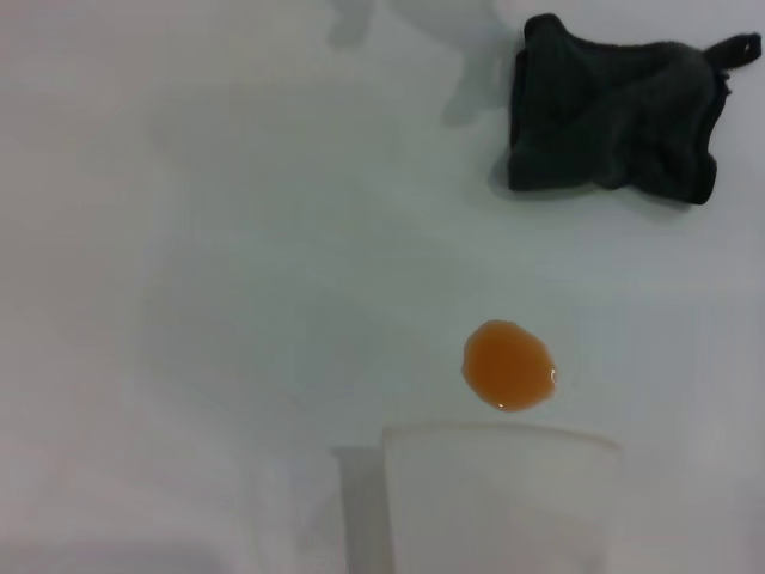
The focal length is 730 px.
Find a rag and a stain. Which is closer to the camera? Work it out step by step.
Rag: at (616, 117), depth ≈ 32.8 cm
Stain: at (509, 366), depth ≈ 28.5 cm
Depths: 28.5 < 32.8
Answer: stain
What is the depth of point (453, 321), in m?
0.289
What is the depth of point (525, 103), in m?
0.337
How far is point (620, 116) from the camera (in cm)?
33.0
